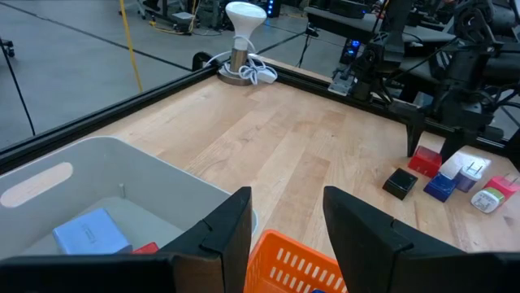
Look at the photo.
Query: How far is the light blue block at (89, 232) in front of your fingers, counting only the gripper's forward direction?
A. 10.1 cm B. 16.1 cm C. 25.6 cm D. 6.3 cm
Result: A
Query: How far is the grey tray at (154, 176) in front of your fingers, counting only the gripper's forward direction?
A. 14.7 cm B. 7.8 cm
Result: A
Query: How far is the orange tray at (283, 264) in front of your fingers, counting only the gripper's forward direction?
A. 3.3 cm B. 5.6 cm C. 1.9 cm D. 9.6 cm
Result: D
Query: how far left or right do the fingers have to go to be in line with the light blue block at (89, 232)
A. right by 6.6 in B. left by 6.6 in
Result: B
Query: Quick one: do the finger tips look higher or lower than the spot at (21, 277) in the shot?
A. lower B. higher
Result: B
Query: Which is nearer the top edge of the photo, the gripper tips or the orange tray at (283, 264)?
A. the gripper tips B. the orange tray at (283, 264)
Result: A
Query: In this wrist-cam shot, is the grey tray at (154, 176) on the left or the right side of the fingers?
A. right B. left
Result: B
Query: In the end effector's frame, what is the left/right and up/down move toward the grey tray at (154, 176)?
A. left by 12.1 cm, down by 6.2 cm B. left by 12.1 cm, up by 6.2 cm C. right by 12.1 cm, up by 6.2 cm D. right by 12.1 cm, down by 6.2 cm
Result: A
